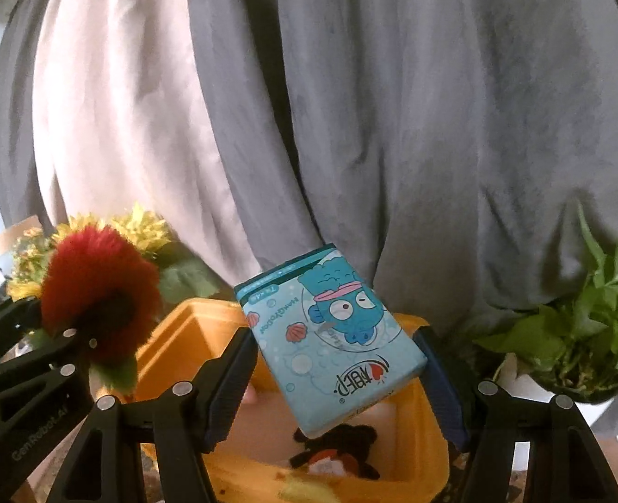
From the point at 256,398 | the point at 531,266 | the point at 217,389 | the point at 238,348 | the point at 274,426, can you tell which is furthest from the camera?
the point at 256,398

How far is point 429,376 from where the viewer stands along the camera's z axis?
3.44 inches

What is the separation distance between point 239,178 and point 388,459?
0.36 meters

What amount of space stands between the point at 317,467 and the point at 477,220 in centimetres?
26.4

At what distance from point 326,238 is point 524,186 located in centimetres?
23.4

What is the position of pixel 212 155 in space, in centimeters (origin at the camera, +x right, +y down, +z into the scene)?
(-14.6, -14.3, 39.3)

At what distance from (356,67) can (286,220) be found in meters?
0.18

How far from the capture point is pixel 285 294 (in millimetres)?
115

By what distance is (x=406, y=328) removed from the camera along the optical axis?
269mm

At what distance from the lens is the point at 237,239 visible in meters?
0.43

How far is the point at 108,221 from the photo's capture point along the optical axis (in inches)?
11.74

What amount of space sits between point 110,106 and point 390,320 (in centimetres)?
48.5

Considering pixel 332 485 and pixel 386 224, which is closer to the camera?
pixel 332 485

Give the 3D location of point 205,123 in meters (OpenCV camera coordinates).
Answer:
(-0.157, -0.189, 0.375)

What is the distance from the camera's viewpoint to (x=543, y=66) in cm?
15.3

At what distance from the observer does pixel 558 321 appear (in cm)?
15.5

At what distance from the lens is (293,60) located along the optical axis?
23.7cm

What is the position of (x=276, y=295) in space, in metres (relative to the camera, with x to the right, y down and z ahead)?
(-0.013, 0.018, 0.115)

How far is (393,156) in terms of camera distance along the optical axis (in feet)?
0.91

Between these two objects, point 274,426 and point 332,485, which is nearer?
point 332,485

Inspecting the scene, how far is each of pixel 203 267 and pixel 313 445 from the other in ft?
0.86

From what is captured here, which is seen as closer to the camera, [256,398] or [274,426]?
[274,426]

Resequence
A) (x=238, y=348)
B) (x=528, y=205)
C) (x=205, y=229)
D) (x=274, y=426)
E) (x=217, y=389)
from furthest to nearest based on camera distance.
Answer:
(x=205, y=229)
(x=274, y=426)
(x=528, y=205)
(x=238, y=348)
(x=217, y=389)
